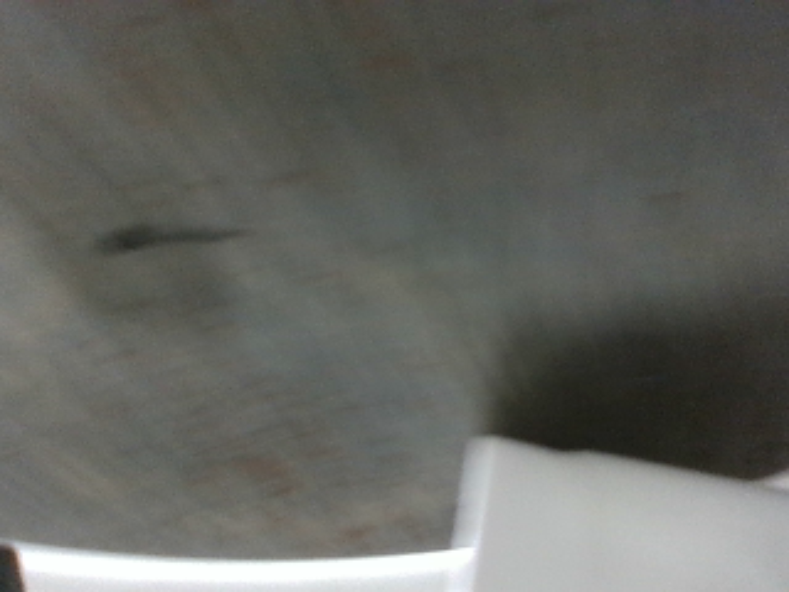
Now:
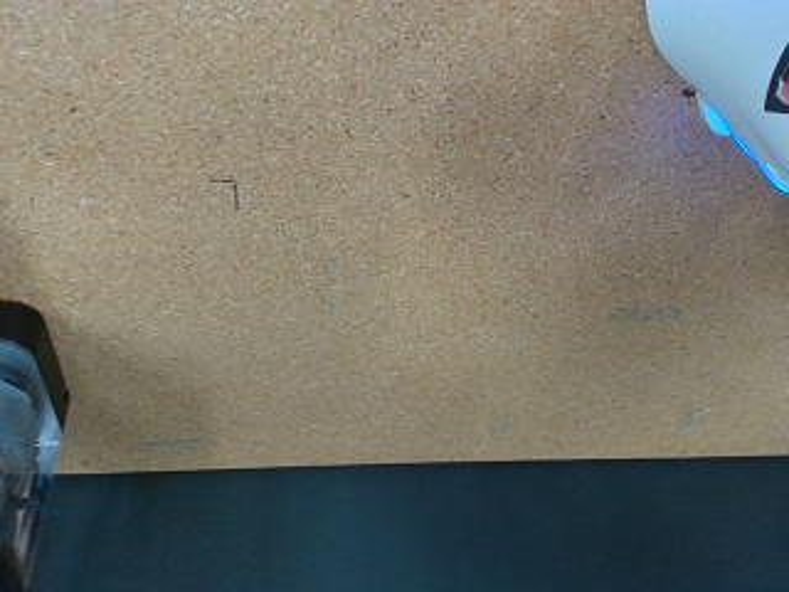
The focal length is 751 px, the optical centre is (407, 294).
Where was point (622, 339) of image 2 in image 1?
out of view
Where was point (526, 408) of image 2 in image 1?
out of view
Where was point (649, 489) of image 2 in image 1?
out of view
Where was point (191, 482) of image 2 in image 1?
out of view
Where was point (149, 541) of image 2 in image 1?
out of view
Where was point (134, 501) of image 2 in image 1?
out of view
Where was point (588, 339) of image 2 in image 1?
out of view
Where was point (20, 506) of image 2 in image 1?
out of view
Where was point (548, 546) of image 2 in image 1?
out of view
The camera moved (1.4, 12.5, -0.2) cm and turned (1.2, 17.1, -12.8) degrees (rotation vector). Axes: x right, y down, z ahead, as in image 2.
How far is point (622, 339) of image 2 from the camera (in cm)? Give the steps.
Same point in image 1: out of view, so can't triangulate
Depth by eye ≈ 55.0 cm
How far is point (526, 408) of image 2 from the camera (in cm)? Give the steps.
Same point in image 1: out of view, so can't triangulate
Depth by eye ≈ 60.6 cm
